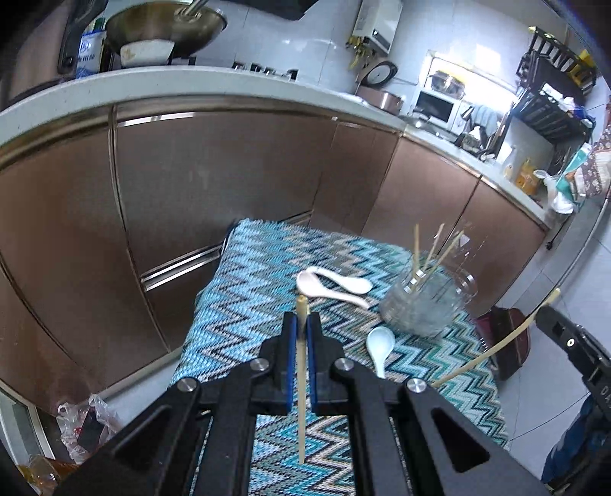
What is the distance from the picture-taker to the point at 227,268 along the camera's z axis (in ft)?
1.400

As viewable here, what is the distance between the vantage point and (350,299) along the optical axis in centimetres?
42.4

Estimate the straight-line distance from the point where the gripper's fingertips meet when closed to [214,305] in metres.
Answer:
0.268

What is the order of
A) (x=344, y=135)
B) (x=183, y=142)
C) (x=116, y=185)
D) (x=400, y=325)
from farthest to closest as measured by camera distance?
(x=344, y=135) → (x=400, y=325) → (x=183, y=142) → (x=116, y=185)

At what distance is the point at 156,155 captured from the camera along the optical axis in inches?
11.48

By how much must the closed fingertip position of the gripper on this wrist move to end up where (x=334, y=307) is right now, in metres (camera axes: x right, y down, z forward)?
(0.058, 0.056, 0.279)

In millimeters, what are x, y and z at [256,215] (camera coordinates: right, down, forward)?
(-116, -104, 581)

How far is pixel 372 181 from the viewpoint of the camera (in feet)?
3.433

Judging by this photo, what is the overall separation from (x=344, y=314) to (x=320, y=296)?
0.055 metres

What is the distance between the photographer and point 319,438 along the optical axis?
23.2 centimetres

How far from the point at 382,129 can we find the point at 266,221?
61.5cm

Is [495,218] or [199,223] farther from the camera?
[495,218]

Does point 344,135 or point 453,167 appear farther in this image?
point 453,167

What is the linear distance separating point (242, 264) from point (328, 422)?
31.7cm

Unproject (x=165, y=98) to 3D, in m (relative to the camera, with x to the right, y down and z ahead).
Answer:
(-0.199, -0.231, 0.240)

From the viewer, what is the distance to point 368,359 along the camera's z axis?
13.42 inches

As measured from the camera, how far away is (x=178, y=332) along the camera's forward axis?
0.574 metres

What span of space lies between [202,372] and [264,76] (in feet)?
1.619

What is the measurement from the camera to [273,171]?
52.8 centimetres

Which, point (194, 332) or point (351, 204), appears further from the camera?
point (351, 204)

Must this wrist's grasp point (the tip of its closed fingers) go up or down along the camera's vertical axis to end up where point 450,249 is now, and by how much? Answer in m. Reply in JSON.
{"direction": "up", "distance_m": 0.047}

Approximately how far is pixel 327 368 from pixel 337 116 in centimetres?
65.6

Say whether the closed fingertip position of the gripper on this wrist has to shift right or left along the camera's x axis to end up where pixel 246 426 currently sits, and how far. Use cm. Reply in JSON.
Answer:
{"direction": "left", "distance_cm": 1.6}

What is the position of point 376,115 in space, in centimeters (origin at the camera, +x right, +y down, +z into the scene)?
(26.2, -50.1, 69.3)

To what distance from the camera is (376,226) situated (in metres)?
1.277

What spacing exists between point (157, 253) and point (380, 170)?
3.321 ft

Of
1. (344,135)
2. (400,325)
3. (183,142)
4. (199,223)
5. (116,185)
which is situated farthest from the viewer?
(344,135)
